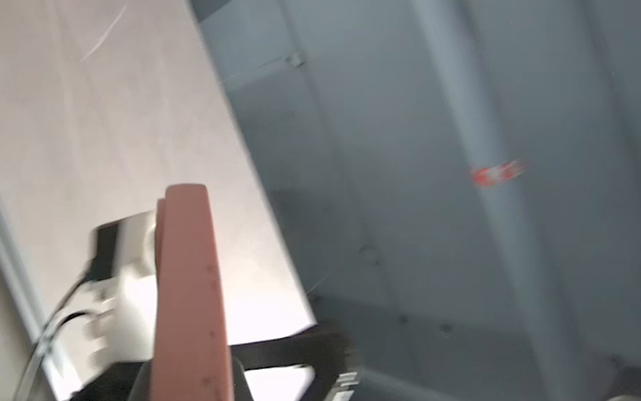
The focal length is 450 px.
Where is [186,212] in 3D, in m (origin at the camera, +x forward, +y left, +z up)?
(0.101, 0.031, -0.003)

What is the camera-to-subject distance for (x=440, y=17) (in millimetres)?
1767

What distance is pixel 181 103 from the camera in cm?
78.9

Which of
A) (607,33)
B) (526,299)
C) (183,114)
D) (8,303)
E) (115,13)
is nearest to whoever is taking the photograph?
(8,303)

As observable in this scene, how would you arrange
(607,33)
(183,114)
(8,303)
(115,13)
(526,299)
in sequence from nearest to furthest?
(8,303) < (115,13) < (183,114) < (526,299) < (607,33)

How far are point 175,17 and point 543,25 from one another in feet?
7.051

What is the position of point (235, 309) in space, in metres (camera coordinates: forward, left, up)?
(0.852, 0.162, -0.185)

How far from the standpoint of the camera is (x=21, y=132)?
58.2 cm

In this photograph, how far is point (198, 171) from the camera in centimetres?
80.9

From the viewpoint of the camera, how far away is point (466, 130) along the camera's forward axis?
1.911 metres

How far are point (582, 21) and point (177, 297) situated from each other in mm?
2666

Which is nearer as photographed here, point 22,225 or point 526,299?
point 22,225

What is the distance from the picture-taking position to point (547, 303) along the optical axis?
2.030 m

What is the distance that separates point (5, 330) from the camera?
0.566 m

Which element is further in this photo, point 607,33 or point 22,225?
point 607,33

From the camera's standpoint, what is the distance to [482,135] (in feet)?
6.193

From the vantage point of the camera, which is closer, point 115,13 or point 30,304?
point 30,304

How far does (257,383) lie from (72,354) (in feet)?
1.152

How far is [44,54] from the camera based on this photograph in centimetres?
60.9

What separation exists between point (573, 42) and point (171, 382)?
270.2cm

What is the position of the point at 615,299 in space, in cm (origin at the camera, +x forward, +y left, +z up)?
(287.5, -140.0, -42.3)

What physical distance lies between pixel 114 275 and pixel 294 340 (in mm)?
95

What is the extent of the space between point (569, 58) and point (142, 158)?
2298 mm
